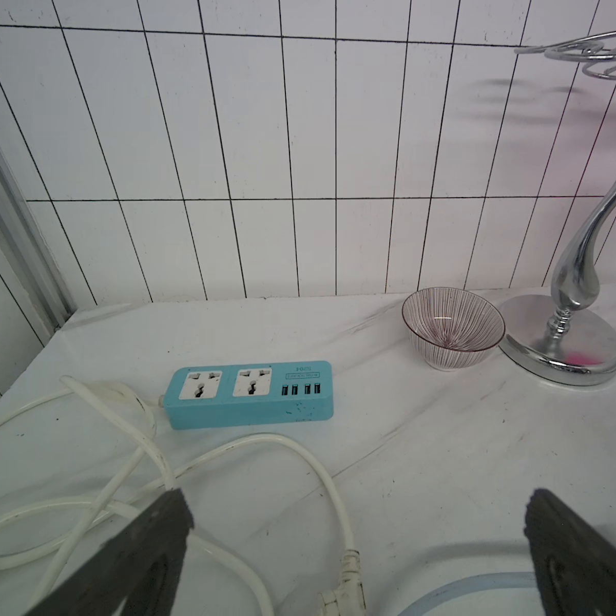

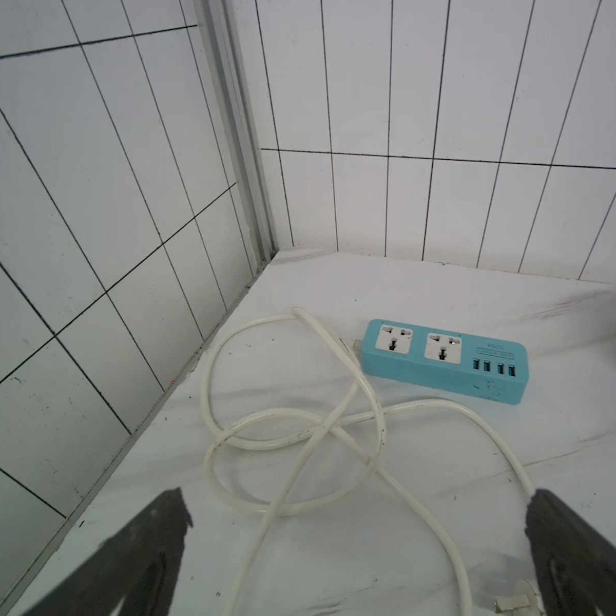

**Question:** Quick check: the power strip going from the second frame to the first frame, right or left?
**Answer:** left

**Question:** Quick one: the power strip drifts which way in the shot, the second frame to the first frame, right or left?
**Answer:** left

